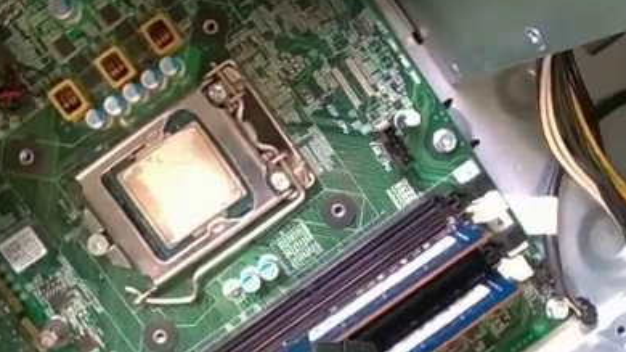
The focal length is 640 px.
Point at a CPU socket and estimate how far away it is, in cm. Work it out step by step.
Position in the image: (212, 174)
Edge pixels: (110, 256), (280, 125)
Apparent span = √((280 - 110)² + (256 - 125)²) = 215 px
Real span ≈ 7.2 cm
Distance = focal length × real span / apparent span = 640 × 7.2 / 215 = 21.4 cm
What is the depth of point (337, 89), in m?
0.216
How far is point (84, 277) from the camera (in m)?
0.216
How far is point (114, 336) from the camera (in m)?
0.218
